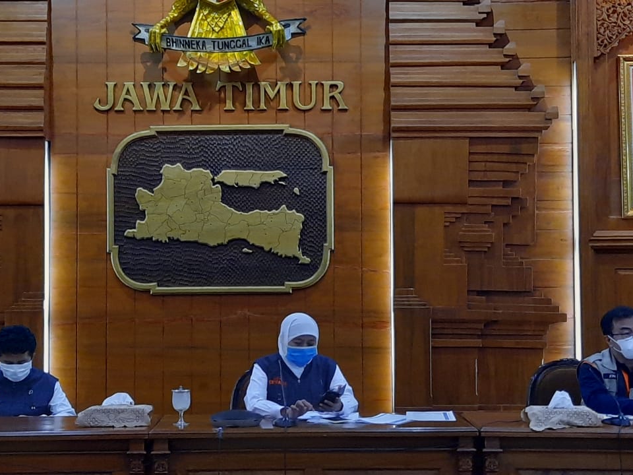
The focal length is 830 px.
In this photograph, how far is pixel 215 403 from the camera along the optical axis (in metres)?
5.27

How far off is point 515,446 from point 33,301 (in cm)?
315

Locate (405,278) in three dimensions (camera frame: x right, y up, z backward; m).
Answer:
(0.56, -0.26, -5.26)

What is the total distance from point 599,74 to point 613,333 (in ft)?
6.70

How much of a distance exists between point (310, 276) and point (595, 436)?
7.82 feet

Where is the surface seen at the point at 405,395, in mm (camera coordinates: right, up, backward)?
(559, -989, -5216)

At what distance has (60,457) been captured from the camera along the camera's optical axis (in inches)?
129

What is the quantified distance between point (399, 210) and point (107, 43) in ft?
7.16

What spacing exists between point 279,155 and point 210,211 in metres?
0.58

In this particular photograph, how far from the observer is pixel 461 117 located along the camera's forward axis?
5283 mm

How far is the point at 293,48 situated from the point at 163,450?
300 cm

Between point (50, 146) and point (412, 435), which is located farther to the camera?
point (50, 146)

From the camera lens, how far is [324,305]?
5.32 m

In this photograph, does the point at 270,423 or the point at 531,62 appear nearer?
the point at 270,423

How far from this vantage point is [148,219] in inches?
207

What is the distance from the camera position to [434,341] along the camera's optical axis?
5240 mm

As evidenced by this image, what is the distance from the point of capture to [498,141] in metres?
5.31

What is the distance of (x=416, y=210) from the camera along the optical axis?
5274mm

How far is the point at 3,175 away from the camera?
5150mm

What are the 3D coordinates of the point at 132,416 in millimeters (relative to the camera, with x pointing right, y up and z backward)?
(-766, -745, -3415)
